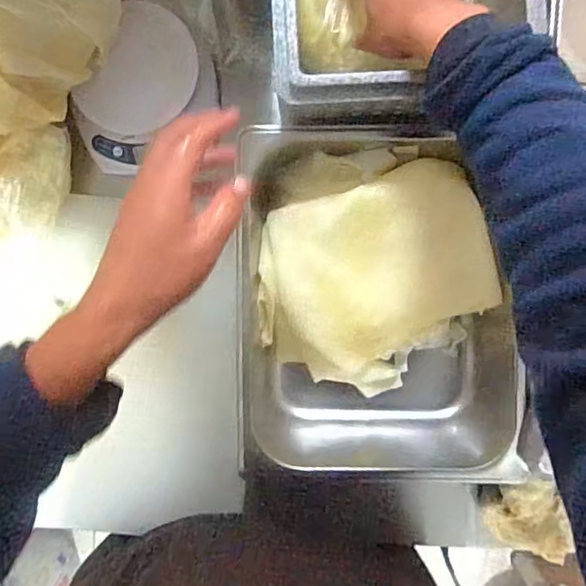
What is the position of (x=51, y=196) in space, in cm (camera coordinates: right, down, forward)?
(-25.5, -10.3, 56.7)

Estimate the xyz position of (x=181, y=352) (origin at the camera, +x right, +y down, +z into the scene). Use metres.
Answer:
(-0.132, 0.068, 0.658)

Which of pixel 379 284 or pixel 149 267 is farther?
pixel 379 284

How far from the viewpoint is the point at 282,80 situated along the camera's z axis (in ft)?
1.439

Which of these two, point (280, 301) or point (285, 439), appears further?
point (285, 439)

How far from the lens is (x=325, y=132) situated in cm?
50.5

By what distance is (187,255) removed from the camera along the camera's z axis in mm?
344

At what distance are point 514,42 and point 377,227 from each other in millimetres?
217

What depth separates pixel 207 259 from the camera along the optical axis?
0.353 m

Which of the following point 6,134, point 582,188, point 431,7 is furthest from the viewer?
point 6,134

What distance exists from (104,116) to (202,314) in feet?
0.813

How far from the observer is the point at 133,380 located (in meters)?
0.643

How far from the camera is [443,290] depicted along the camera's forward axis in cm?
55.2

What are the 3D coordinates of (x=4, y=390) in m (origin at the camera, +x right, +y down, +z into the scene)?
(-0.175, 0.057, 0.339)

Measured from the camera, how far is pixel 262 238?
0.556m

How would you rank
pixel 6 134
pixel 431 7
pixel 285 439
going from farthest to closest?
pixel 285 439 → pixel 6 134 → pixel 431 7

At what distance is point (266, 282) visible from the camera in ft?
1.794

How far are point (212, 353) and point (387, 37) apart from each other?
405 mm

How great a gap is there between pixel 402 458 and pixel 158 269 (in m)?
0.378

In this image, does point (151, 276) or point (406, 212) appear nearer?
point (151, 276)

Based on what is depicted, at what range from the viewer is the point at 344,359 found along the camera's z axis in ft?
1.886

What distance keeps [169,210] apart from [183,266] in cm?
3.7

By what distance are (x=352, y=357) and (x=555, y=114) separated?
32.1 cm
